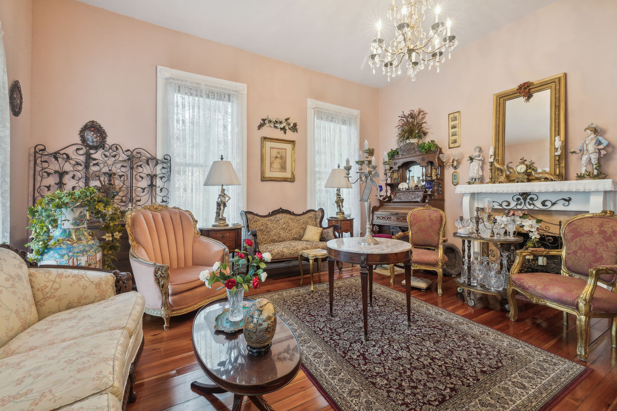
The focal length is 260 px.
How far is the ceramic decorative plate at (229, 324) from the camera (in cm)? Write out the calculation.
Opposite edges: (214, 328), (249, 307)
Real size ≈ 23.3 cm
Apparent size = √((249 - 214)² + (328 - 307)²) = 41 px
Depth = focal length · real size / apparent size = 260 · 23.3 / 41 = 147.8 cm
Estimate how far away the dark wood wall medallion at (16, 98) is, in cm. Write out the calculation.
Opposite edges: (15, 80), (16, 116)
Real size ≈ 35.2 cm
Apparent size = √((16 - 15)² + (116 - 80)²) = 36 px
Depth = focal length · real size / apparent size = 260 · 35.2 / 36 = 254.2 cm
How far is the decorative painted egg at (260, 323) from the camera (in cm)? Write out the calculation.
Opposite edges: (263, 298), (255, 355)
Real size ≈ 27.3 cm
Apparent size = √((263 - 255)² + (355 - 298)²) = 58 px
Depth = focal length · real size / apparent size = 260 · 27.3 / 58 = 122.4 cm
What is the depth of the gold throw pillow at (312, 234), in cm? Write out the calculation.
Opposite edges: (304, 232), (320, 236)
Real size ≈ 27.6 cm
Apparent size = √((320 - 304)² + (236 - 232)²) = 16 px
Depth = focal length · real size / apparent size = 260 · 27.6 / 16 = 448.5 cm
